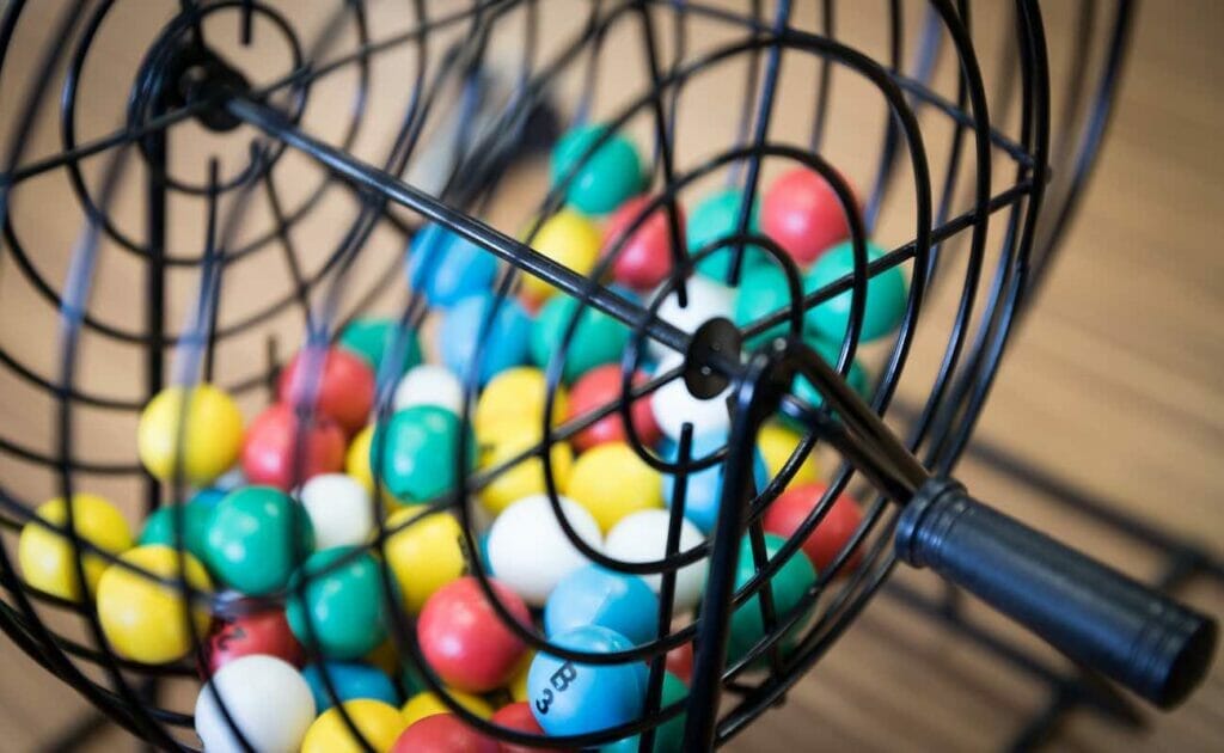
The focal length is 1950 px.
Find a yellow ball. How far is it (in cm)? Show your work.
Location: (151, 605)
Edge pixels: (144, 661), (159, 545)
Size in pixels = √((159 - 144)² + (661 - 545)²) = 117 px
True size ≈ 2.1 cm
Depth = focal length × true size / size in pixels = 1950 × 2.1 / 117 = 35.0 cm
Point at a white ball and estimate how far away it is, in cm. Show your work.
Location: (539, 545)
Edge pixels: (495, 576), (585, 509)
Size in pixels = √((585 - 495)² + (576 - 509)²) = 112 px
True size ≈ 2.2 cm
Depth = focal length × true size / size in pixels = 1950 × 2.2 / 112 = 38.3 cm
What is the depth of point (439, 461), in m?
0.390
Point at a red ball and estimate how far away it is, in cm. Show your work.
Location: (471, 636)
Edge pixels: (448, 583), (495, 687)
Size in pixels = √((495 - 448)² + (687 - 583)²) = 114 px
True size ≈ 2.1 cm
Depth = focal length × true size / size in pixels = 1950 × 2.1 / 114 = 35.9 cm
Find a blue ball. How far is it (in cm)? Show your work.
Location: (585, 685)
Edge pixels: (530, 701), (646, 668)
Size in pixels = √((646 - 530)² + (701 - 668)²) = 121 px
True size ≈ 2.1 cm
Depth = focal length × true size / size in pixels = 1950 × 2.1 / 121 = 33.8 cm
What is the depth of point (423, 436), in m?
0.392
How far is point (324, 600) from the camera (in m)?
0.361
